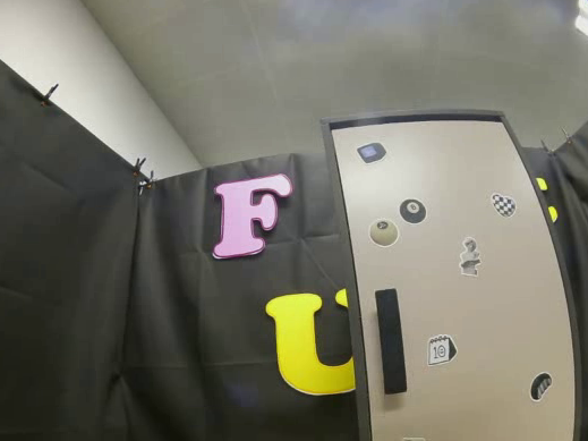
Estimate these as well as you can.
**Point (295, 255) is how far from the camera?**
46.4in

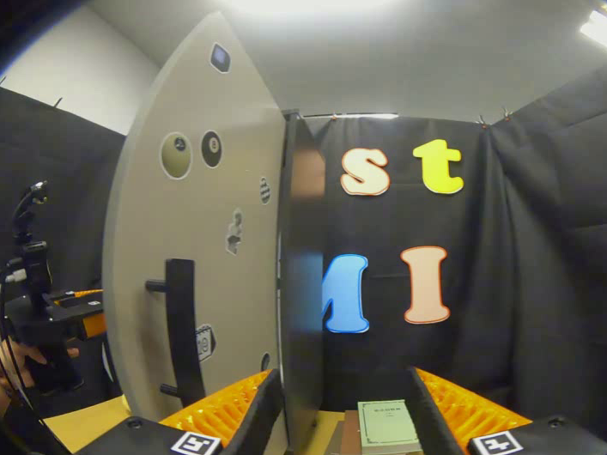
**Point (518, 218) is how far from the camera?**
28.0in

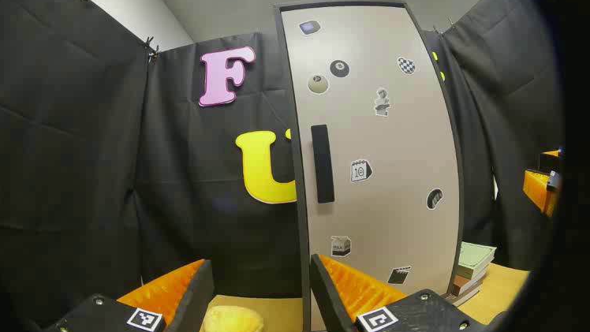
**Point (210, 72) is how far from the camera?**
45.2in

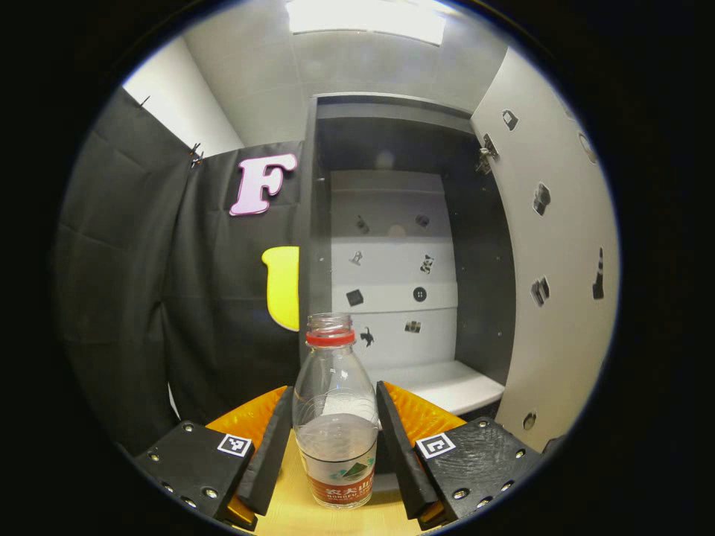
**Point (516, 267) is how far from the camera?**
13.3in

